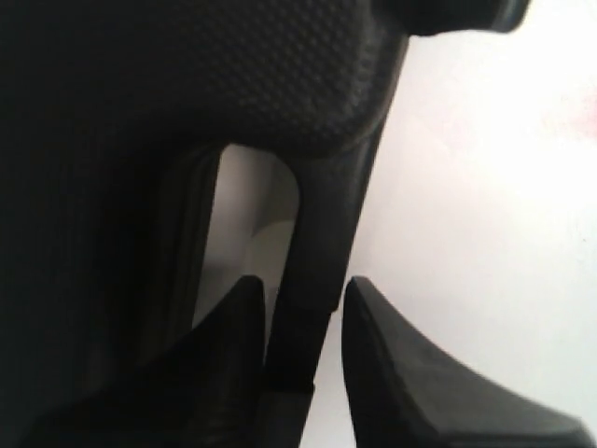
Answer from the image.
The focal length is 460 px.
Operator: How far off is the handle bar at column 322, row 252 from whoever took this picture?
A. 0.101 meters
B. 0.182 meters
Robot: A
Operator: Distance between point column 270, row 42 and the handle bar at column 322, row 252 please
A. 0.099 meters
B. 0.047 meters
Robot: B
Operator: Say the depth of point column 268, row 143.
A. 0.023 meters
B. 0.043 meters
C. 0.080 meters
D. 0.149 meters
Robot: C
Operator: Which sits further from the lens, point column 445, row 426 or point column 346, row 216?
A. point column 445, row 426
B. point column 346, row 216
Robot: B
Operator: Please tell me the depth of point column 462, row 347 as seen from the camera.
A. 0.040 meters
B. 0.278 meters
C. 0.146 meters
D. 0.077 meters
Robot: C
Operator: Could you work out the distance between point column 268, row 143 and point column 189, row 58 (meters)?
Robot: 0.019 meters.
